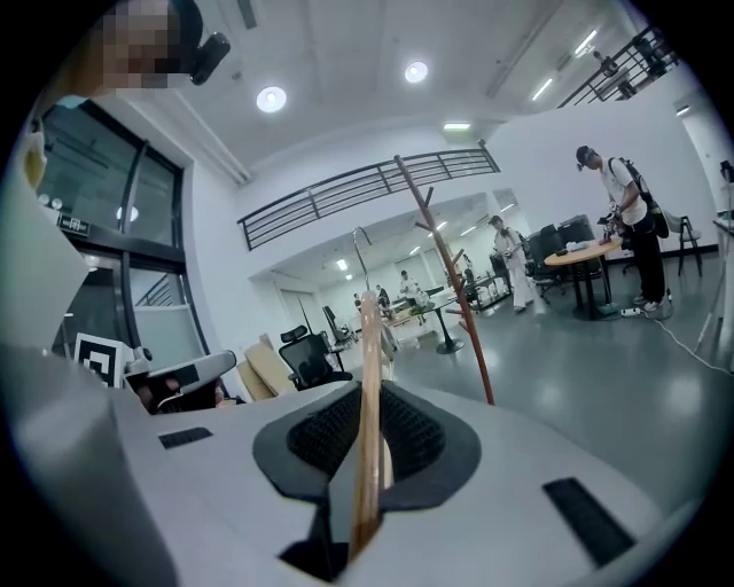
What depth does the camera see the surface at column 528, row 296 at? Spell it out.
two hundred sixty-one centimetres
Does the surface at column 485, row 158 sit beyond the 800 centimetres mark from the camera?
no
How far away from the viewer does the surface at column 351, row 156 sit? Spell it out.
three hundred forty-two centimetres
How far does the camera sit from the surface at column 290, row 171? Spell it out.
three hundred thirty centimetres
